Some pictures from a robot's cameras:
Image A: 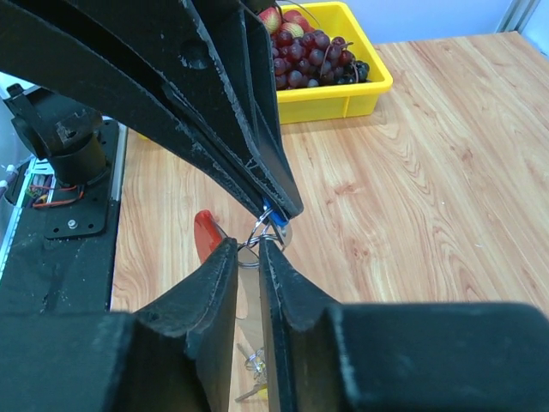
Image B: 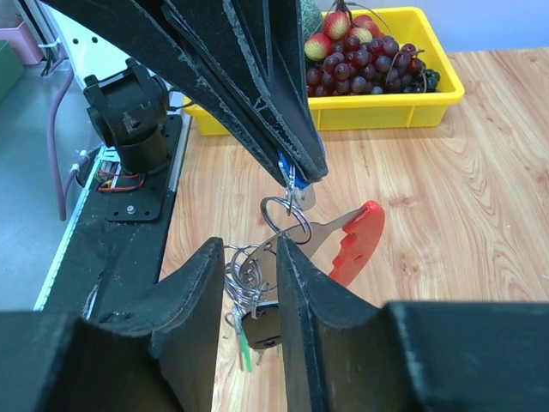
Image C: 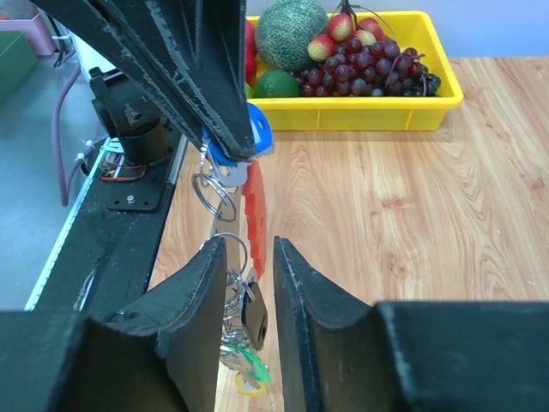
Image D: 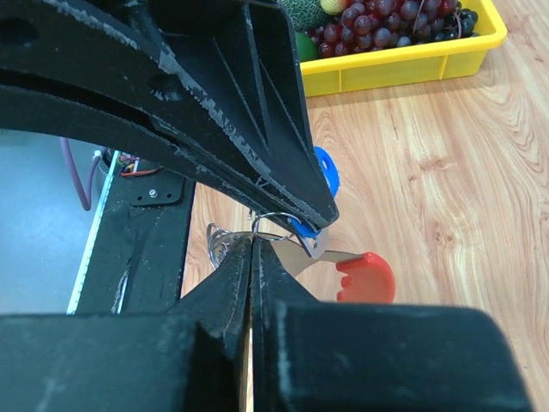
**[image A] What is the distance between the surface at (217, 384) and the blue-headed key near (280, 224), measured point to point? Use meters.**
0.078

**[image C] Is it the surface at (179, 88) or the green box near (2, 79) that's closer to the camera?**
surface at (179, 88)

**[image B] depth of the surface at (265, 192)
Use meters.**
0.474

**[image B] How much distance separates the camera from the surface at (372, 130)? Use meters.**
0.535

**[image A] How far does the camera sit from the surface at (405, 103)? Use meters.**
0.577

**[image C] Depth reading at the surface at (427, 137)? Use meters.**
0.534

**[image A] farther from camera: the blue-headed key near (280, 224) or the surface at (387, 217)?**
surface at (387, 217)

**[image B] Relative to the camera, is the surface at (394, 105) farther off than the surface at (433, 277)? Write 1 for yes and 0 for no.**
1

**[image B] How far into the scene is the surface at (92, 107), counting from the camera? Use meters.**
0.385

